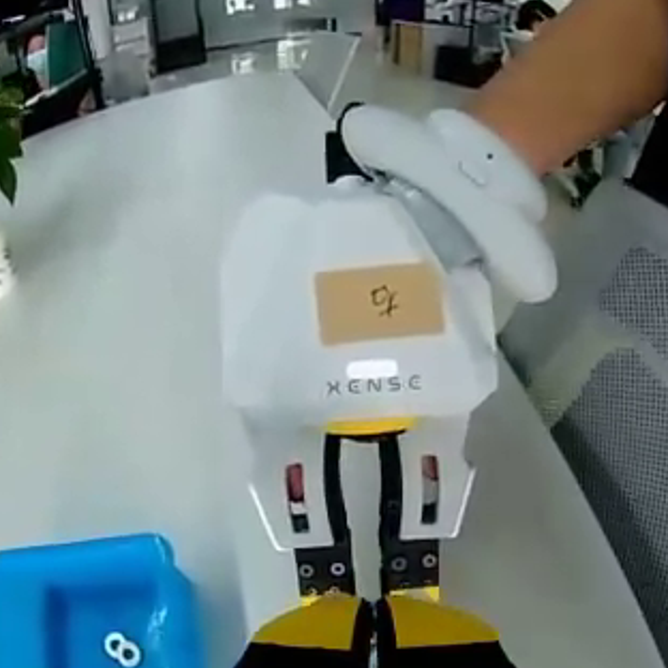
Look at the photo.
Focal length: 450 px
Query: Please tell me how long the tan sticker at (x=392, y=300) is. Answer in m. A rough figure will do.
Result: ~0.03 metres.
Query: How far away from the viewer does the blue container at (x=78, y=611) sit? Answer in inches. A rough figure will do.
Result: ~8 inches.
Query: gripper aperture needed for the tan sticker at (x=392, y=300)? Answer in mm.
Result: ~15 millimetres.
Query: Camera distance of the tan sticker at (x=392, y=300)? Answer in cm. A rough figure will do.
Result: ~9 centimetres.
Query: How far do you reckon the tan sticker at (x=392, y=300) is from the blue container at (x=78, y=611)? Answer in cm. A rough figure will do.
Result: ~26 centimetres.
